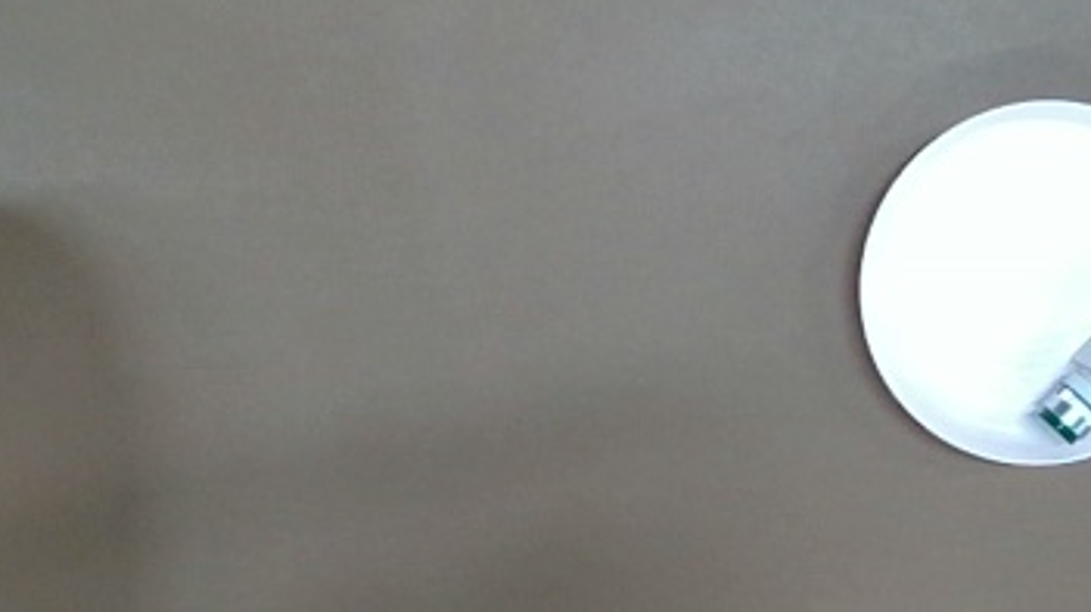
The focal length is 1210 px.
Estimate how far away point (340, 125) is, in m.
0.62
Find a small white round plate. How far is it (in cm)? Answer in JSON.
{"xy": [1042, 222], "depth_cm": 61.5}
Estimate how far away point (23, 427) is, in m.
0.64
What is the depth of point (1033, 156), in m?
0.61
